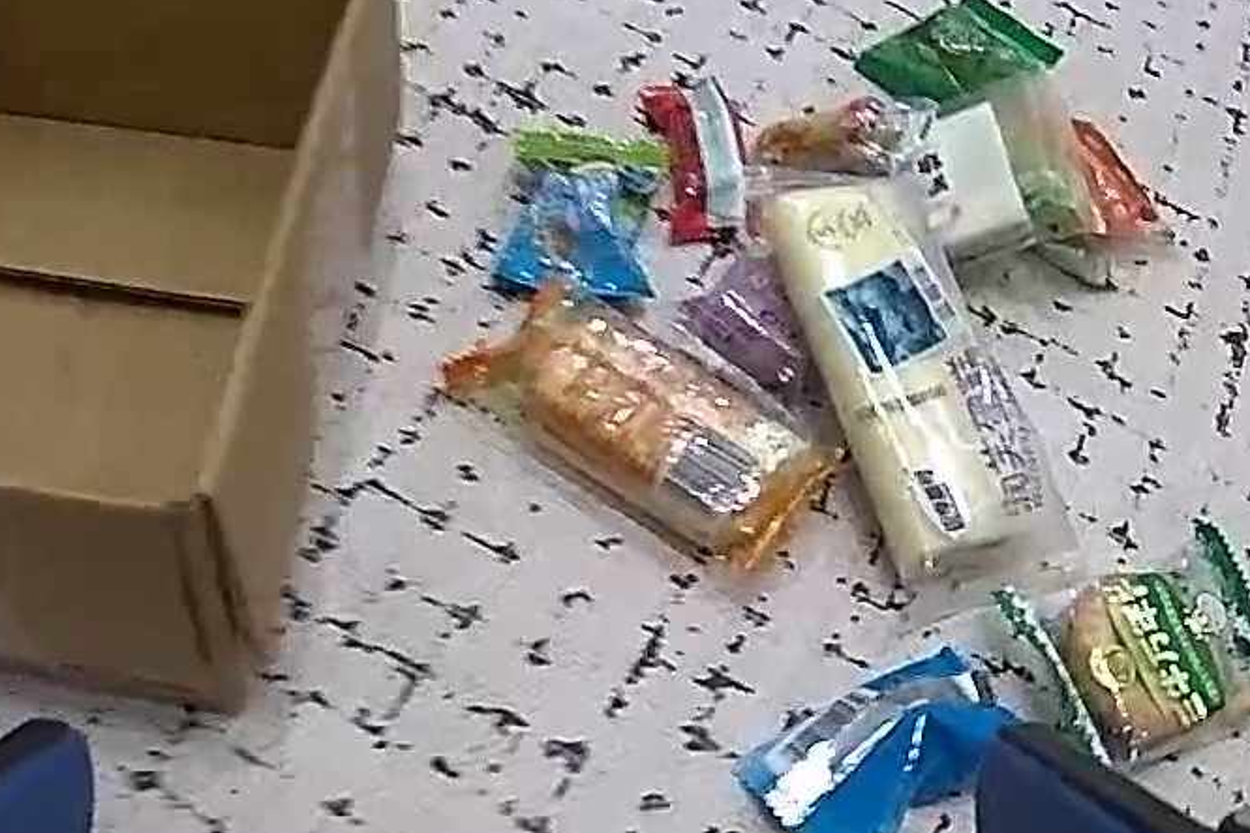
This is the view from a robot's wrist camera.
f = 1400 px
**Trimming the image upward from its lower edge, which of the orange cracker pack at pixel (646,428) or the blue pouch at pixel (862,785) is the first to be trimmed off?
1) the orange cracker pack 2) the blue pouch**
2

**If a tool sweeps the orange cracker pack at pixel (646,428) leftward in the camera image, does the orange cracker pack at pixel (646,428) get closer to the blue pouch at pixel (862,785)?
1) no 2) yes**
1

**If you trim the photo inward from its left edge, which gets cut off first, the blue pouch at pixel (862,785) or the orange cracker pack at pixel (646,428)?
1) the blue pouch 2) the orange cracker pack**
2

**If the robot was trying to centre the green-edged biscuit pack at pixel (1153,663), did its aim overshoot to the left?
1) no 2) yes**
2

